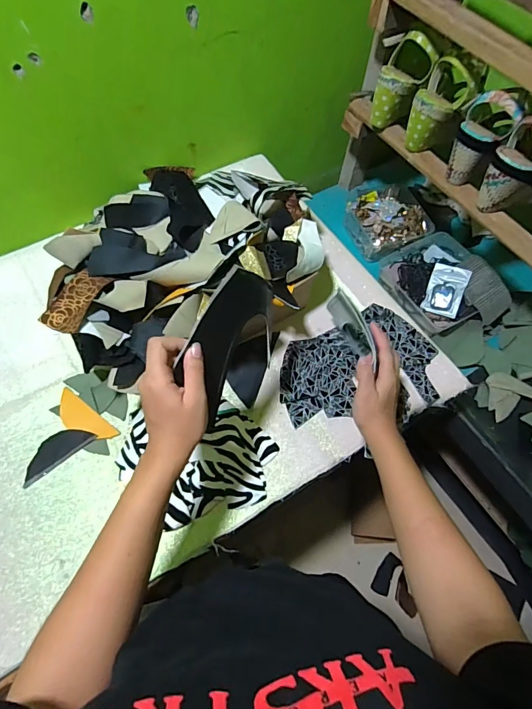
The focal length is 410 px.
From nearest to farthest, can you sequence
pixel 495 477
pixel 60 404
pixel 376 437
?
pixel 376 437, pixel 60 404, pixel 495 477

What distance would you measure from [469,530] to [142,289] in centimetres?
126.3

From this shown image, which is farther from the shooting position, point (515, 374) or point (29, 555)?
point (515, 374)

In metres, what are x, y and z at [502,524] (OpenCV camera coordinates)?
(0.616, 0.444, 1.062)

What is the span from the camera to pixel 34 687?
0.928ft

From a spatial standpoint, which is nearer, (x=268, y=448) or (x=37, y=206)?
(x=268, y=448)

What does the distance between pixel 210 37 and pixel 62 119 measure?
10.20 inches

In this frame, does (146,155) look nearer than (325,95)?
Yes

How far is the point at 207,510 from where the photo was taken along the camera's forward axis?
550mm

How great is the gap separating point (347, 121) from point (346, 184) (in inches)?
8.31

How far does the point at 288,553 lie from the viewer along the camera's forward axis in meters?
1.76

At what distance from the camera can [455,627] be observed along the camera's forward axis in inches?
13.22

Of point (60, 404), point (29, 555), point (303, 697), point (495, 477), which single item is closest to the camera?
point (303, 697)

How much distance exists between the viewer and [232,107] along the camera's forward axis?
74.4 cm

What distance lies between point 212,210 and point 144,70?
0.762 ft

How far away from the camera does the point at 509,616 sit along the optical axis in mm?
326

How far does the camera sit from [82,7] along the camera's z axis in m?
0.51

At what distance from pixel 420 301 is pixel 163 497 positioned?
2.133 ft

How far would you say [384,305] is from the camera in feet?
2.27

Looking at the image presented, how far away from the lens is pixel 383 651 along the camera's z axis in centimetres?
21.0

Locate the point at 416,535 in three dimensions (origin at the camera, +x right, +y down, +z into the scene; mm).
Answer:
(146, 176, 396)

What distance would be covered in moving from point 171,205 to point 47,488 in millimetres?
424

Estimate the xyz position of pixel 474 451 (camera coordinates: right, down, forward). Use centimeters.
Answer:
(38.9, 18.2, 76.2)
